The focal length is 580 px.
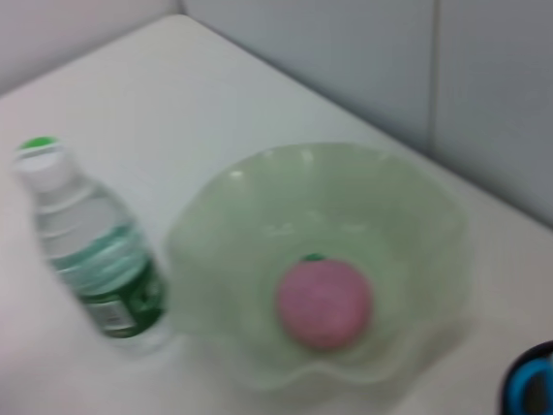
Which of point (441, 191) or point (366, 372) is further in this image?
point (441, 191)

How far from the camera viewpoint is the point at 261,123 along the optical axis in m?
0.605

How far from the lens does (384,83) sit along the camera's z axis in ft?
1.794

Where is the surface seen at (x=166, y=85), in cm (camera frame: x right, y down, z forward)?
(-12.6, -13.9, 67.6)

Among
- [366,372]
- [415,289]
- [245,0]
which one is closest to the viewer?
[366,372]

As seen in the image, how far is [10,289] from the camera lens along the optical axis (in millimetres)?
502

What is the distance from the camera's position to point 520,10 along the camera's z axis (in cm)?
38.8

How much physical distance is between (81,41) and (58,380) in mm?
462

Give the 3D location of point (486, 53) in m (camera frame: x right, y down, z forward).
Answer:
(0.154, -0.113, 0.431)

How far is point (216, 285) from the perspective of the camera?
442mm

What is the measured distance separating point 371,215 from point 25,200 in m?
0.335

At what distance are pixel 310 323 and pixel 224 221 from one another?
12.3cm

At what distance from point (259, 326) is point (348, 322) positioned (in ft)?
0.268

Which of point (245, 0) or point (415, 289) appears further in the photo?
point (245, 0)

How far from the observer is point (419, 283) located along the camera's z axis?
1.393 ft

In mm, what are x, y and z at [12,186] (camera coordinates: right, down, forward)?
(-262, -21, 592)

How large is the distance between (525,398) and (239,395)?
0.197 meters

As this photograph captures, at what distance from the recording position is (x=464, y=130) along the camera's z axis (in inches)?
19.46

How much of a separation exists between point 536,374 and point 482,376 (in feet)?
0.383

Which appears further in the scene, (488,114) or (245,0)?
(245,0)

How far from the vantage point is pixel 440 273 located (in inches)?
16.16

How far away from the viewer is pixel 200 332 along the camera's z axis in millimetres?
388

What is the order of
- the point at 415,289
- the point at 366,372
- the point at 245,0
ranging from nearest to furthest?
the point at 366,372 < the point at 415,289 < the point at 245,0
